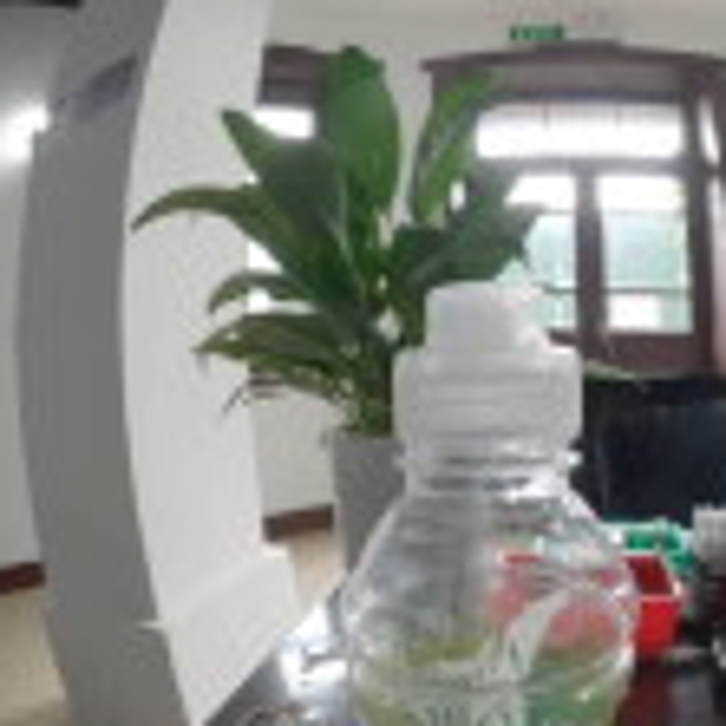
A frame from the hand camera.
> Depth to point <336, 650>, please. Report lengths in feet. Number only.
1.4
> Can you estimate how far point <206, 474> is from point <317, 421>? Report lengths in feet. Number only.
7.8
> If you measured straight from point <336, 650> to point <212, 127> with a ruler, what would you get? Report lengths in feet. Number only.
4.3
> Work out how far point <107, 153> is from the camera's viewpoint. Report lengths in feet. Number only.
3.6
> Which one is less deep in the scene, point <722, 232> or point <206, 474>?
point <206, 474>
